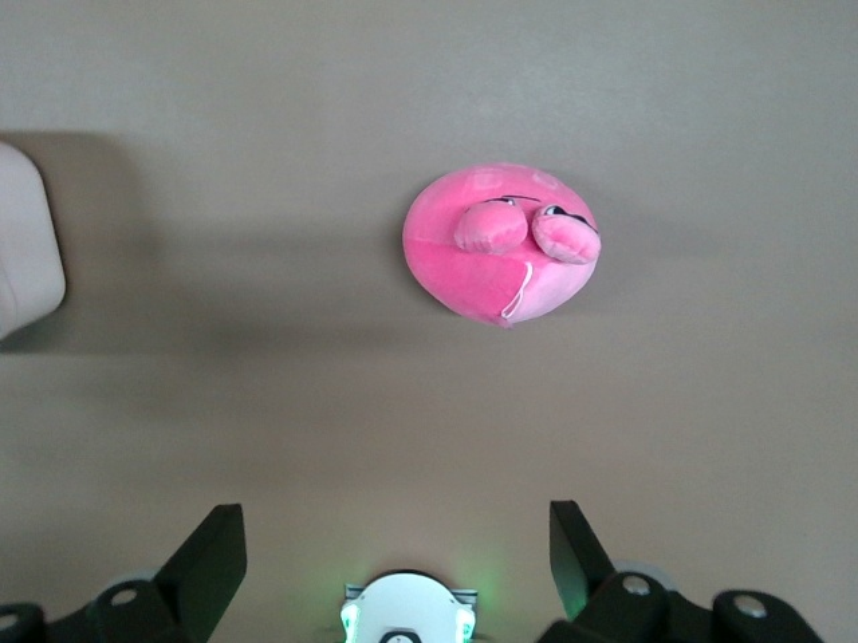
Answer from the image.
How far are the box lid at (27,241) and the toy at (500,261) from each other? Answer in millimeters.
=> 481 millimeters
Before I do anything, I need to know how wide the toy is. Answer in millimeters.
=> 164 millimeters
